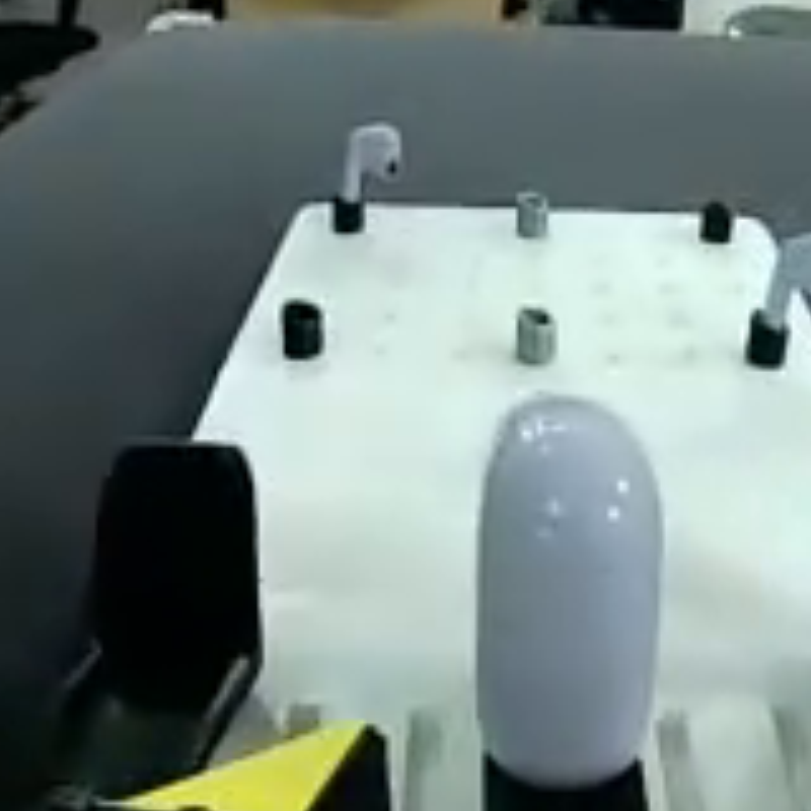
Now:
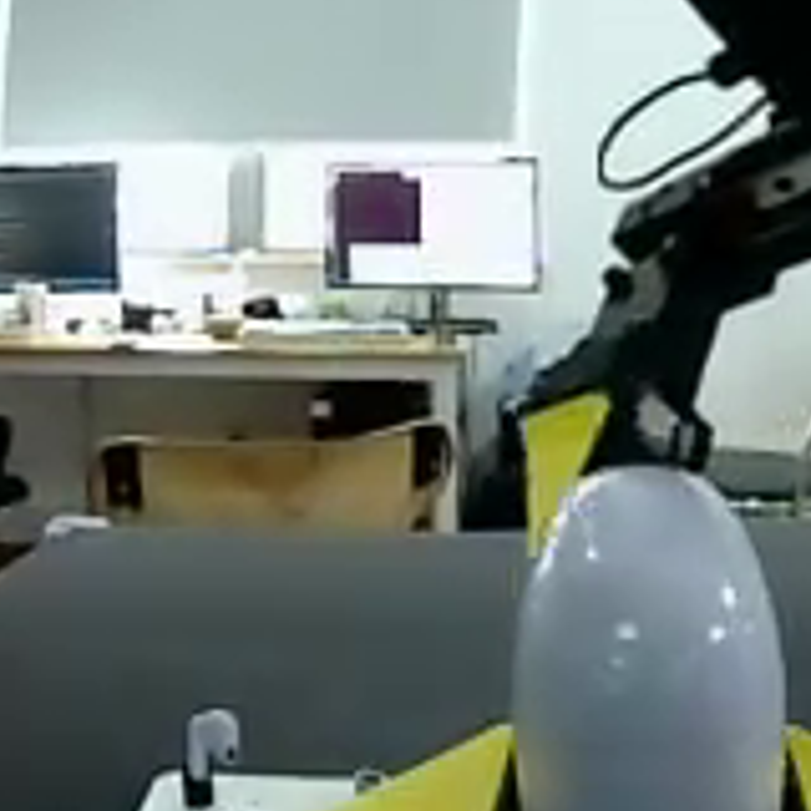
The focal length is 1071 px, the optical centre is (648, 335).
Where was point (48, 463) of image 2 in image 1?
[118, 14]
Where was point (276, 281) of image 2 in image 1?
out of view
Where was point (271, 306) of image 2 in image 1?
out of view
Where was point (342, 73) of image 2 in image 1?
out of view
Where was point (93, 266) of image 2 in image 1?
out of view
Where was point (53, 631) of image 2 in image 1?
[167, 103]
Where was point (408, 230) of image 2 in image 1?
out of view
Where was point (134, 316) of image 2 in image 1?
out of view
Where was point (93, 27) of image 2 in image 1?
out of view
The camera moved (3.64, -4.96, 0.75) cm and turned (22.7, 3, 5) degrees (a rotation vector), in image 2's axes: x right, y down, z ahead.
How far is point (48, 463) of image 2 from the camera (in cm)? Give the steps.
Same point in image 1: (118, 14)
Lens distortion: too large to triangulate
Estimated depth ≈ 247.8 cm
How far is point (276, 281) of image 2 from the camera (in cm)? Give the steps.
Same point in image 1: out of view, so can't triangulate
Estimated depth ≈ 277.0 cm
